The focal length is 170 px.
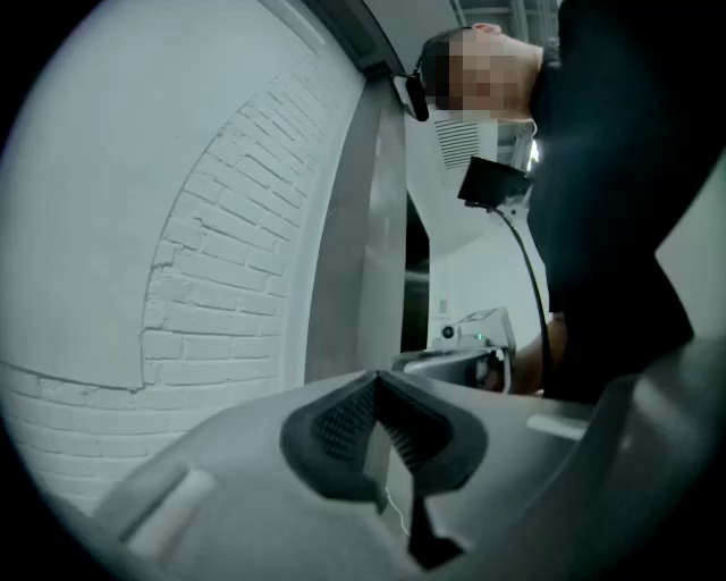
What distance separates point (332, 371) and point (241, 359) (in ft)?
0.877

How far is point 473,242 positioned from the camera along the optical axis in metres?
2.507

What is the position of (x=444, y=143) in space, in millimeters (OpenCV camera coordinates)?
(788, -1454, 1300)

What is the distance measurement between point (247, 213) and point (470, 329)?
593mm

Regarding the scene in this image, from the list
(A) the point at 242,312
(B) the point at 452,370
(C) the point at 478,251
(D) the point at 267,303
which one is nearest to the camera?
(B) the point at 452,370

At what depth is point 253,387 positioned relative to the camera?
1.343 ft

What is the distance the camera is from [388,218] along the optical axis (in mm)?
688

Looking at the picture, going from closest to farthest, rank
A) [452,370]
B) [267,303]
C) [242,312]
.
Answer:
[452,370] < [242,312] < [267,303]

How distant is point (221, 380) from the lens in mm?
337

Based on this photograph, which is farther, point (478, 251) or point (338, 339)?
point (478, 251)

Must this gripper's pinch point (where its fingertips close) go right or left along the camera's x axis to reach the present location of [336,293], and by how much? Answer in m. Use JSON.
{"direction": "left", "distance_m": 0.100}

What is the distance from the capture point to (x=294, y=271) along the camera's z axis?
22.22 inches

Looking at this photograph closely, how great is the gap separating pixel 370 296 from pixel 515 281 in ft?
8.950

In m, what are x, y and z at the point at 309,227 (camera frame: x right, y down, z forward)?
(-0.212, -0.238, 0.616)

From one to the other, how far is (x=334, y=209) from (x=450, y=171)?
1.787m

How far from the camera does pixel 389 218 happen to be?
27.58 inches

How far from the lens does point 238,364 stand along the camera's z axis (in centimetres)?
38.4

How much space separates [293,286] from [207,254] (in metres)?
0.280

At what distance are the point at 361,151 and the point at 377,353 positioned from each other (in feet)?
2.917

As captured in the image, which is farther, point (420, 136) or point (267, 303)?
point (420, 136)

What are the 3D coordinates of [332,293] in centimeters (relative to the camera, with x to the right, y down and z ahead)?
(-10.4, 1.2, 55.6)

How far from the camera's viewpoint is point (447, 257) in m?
2.694

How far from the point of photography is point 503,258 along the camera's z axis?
2248 millimetres

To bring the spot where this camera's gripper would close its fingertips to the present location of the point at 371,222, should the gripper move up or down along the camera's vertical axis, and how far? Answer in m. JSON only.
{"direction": "up", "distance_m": 0.281}

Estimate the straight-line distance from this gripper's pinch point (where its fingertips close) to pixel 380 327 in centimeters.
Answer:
49.1

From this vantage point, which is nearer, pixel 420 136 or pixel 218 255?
pixel 218 255

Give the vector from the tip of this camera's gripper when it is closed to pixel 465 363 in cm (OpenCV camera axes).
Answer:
(8.0, 1.1, 2.0)
